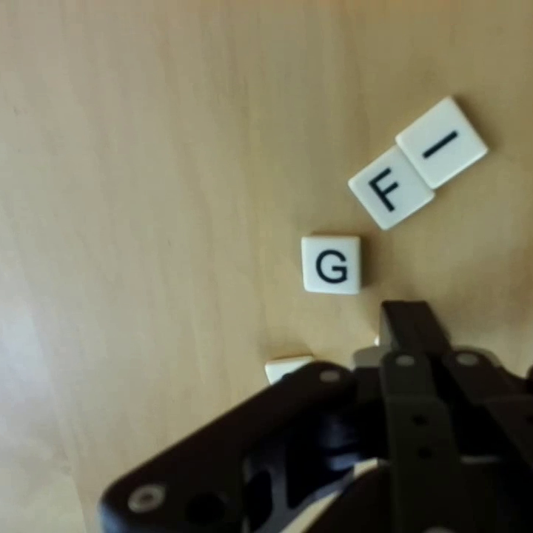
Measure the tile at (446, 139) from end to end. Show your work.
Real span ≈ 1.8 cm
Opposite edges: (412, 164), (469, 123)
Span in the image = √((469 - 412)² + (164 - 123)²) = 70 px
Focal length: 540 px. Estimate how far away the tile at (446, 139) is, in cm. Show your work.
Distance from the camera = focal length × real span / span in the image = 540 × 1.8 / 70 = 13.9 cm
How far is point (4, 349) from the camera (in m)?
0.231
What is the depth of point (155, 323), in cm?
20.5
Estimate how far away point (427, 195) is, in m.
0.154
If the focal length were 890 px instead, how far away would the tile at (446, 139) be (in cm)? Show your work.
Distance from the camera = focal length × real span / span in the image = 890 × 1.8 / 70 = 22.9 cm
